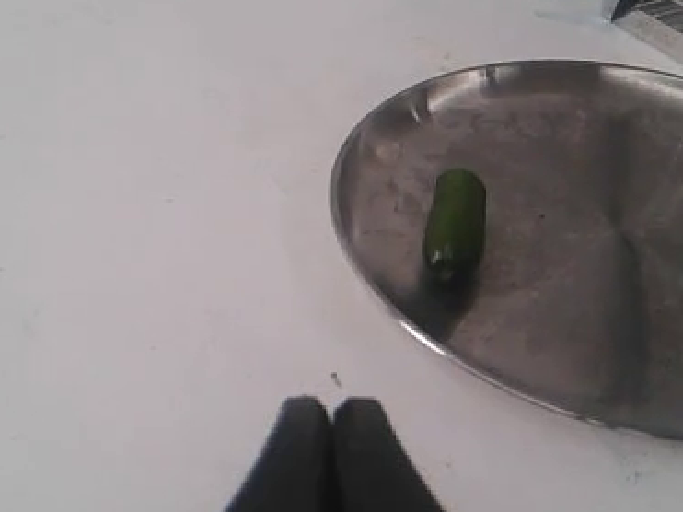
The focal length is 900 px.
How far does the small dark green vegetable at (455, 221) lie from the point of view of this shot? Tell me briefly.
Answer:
It's about 14 inches away.
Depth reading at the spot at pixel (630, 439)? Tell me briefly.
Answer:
It's 12 inches away.
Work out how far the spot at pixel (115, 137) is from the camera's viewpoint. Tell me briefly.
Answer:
I'd say 18 inches.
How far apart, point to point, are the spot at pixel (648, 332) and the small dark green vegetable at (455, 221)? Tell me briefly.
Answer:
About 3 inches, straight-line.
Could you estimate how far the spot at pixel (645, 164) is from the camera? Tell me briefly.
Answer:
Approximately 18 inches.
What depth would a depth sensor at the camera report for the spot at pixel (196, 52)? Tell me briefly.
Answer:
The camera is 21 inches from the spot at pixel (196, 52).
